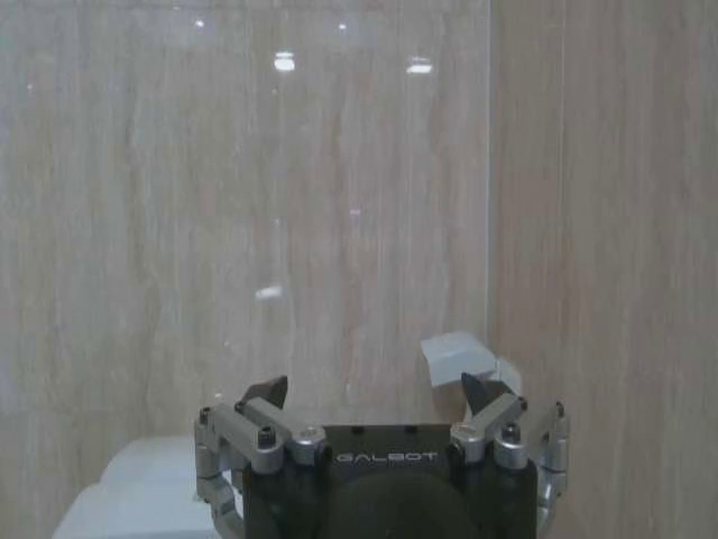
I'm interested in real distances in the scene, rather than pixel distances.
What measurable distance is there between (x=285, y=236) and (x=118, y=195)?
327 millimetres

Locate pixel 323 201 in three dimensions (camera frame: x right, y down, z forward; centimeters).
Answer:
(-7.4, -10.4, 70.3)

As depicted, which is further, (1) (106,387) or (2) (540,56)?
(1) (106,387)

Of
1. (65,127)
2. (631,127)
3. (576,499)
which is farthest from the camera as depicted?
(65,127)

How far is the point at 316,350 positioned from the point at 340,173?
26.4cm

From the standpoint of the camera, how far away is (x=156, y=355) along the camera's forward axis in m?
0.70

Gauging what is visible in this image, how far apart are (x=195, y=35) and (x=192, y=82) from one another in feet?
0.23

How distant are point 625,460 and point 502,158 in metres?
0.42

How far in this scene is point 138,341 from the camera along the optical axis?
70.0 cm

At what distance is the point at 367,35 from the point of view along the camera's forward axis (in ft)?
2.30

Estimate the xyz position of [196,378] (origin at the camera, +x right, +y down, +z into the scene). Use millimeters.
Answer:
(-324, 156, 706)

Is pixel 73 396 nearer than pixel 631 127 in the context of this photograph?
No

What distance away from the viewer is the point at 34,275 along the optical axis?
2.273 feet

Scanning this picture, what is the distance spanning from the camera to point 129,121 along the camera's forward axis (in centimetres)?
69.1

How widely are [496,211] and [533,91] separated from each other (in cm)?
17.6

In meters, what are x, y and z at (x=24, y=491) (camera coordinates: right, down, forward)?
(-0.658, 0.320, 0.698)

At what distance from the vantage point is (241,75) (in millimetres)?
695

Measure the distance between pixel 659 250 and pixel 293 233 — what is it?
0.55 metres

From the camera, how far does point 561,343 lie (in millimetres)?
481

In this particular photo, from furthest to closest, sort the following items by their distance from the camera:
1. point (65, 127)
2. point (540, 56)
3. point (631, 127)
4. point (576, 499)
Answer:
point (65, 127) → point (540, 56) → point (576, 499) → point (631, 127)

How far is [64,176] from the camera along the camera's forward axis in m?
0.69

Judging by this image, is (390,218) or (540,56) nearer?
(540,56)

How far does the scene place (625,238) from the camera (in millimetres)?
377
